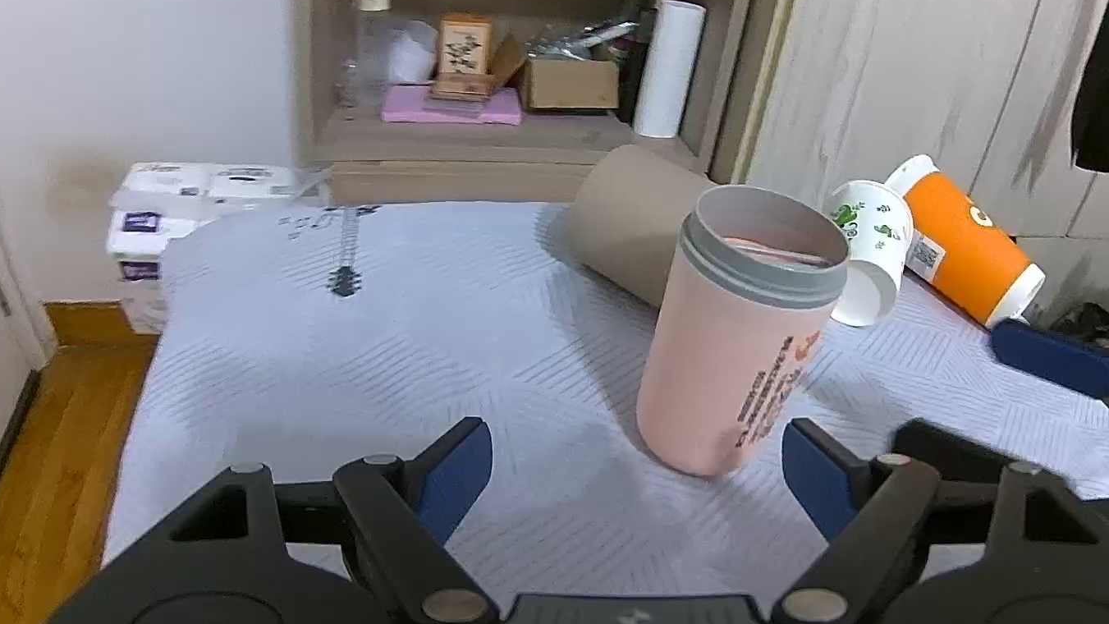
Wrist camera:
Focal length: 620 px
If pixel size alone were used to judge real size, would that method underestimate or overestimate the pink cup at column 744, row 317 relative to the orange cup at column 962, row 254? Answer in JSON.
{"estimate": "overestimate"}
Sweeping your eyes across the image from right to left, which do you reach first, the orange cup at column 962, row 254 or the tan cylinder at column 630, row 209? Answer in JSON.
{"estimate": "the orange cup"}
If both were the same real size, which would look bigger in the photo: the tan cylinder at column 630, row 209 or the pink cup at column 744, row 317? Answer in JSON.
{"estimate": "the pink cup"}
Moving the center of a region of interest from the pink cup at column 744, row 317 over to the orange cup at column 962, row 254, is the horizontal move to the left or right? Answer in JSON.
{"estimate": "right"}
